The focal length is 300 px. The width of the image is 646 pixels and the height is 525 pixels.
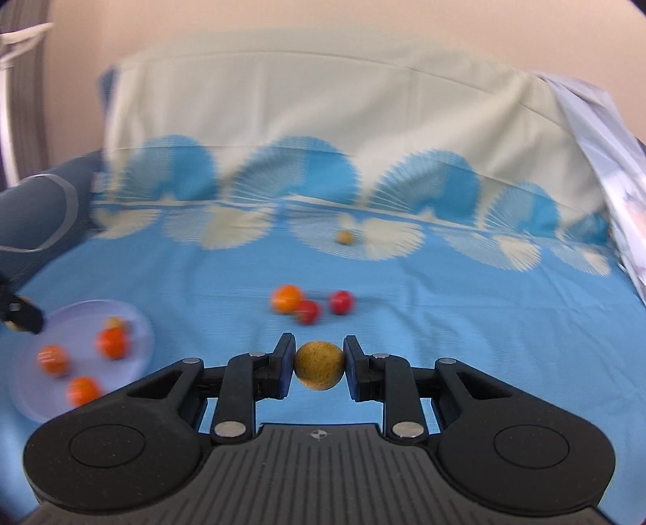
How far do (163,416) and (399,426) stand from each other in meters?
0.054

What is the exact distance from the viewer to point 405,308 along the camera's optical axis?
39.2 cm

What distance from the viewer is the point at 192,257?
1.506ft

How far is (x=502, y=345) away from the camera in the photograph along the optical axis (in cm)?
33.1

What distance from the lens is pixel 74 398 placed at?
0.648 feet

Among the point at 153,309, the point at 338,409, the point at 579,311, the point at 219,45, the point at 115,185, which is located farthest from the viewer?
the point at 115,185

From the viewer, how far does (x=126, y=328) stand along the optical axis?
0.305 metres

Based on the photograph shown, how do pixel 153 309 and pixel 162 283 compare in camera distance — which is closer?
pixel 153 309

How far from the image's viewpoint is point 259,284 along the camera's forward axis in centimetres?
42.2

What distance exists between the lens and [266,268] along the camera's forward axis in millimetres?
459

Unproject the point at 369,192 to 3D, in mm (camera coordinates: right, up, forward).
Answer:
(92, 147, 553)

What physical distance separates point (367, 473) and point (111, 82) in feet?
2.882

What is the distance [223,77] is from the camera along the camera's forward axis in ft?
1.691

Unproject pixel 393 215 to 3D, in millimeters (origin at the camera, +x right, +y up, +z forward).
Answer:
(146, 110, 586)

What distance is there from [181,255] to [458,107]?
0.620 meters

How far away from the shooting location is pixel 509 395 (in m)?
0.065

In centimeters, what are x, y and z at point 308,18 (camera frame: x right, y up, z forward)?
(-2.8, 58.9, 52.4)

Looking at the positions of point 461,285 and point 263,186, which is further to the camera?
point 263,186

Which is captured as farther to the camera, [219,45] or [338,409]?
[219,45]

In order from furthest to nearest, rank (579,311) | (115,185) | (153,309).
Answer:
(115,185), (579,311), (153,309)

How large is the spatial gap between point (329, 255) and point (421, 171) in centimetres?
24.9

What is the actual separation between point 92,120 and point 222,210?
26.23 inches

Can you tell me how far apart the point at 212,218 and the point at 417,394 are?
539mm
